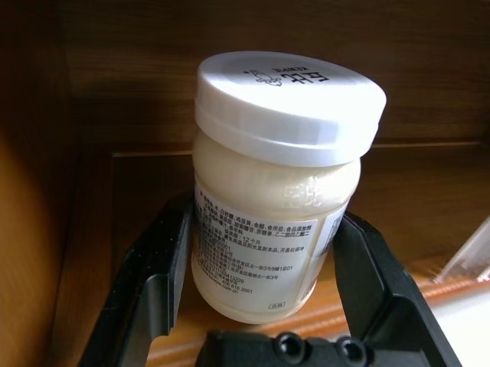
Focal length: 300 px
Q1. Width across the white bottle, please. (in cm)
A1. about 4.3cm

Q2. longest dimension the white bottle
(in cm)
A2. about 9.0cm

